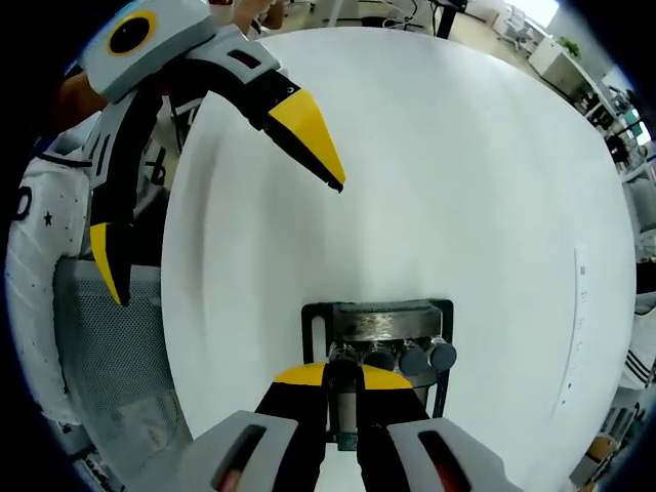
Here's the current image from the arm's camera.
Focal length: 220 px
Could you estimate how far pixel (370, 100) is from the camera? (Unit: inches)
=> 8.3
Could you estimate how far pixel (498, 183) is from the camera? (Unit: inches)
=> 7.6
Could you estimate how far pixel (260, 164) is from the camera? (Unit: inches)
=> 8.1
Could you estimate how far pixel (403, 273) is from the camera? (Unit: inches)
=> 7.4
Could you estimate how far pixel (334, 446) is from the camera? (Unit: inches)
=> 6.9
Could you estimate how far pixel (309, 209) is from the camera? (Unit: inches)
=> 7.8
